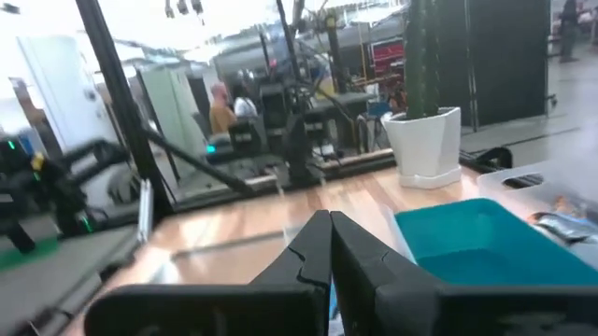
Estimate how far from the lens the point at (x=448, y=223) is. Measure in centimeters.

Close to 39.4 centimeters.

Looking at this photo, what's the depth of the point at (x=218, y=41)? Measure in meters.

About 3.049 meters from the camera.

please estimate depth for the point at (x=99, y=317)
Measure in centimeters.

3.6 centimeters from the camera.

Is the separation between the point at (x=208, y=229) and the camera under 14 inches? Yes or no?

no

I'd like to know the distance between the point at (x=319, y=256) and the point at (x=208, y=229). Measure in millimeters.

Estimated: 623 millimeters.

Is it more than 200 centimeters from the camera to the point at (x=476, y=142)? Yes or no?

yes

